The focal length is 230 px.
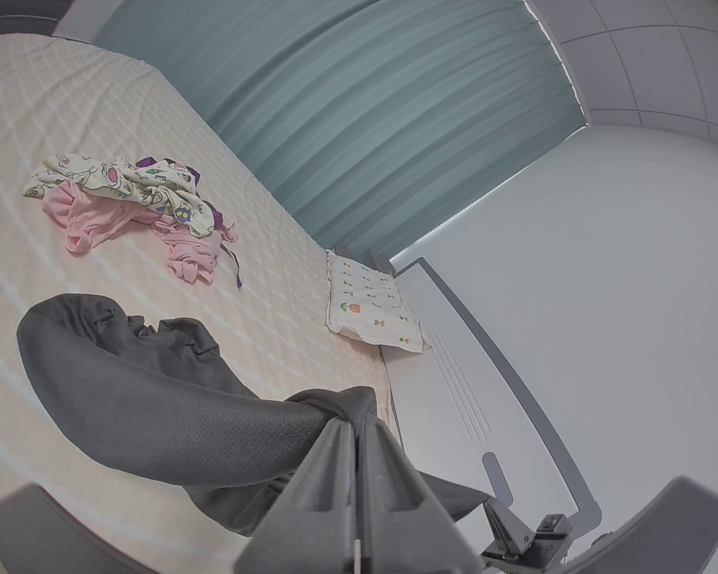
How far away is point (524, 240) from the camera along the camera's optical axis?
1.02 metres

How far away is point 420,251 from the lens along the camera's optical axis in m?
1.62

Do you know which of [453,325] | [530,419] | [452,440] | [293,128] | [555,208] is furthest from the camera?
[293,128]

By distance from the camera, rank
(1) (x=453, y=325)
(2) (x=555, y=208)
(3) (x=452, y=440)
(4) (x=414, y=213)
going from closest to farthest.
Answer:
(3) (x=452, y=440)
(1) (x=453, y=325)
(2) (x=555, y=208)
(4) (x=414, y=213)

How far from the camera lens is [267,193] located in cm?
115.0

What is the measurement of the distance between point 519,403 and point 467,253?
88.1 cm

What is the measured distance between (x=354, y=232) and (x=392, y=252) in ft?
1.15

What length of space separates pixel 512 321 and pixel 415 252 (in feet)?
3.24

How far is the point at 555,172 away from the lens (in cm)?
121.8

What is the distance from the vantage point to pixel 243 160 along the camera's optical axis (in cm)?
138.4

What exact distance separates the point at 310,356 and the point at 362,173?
4.368 ft

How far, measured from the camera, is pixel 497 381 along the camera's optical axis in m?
0.64

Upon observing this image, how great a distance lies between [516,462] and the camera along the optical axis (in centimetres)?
42.8

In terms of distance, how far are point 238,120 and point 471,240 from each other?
1674 millimetres

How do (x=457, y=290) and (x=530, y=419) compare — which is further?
(x=457, y=290)

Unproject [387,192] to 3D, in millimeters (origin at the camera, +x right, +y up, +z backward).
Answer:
(200, 673, -1602)

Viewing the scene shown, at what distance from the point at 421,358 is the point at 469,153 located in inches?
59.24

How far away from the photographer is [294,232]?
1142mm

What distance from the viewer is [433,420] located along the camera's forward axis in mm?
671

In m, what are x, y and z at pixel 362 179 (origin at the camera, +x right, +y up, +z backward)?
(0.027, 0.746, -1.539)

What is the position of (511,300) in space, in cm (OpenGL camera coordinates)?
(60.7, -4.9, -83.4)

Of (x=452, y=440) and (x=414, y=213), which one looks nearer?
(x=452, y=440)

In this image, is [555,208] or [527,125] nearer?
[555,208]
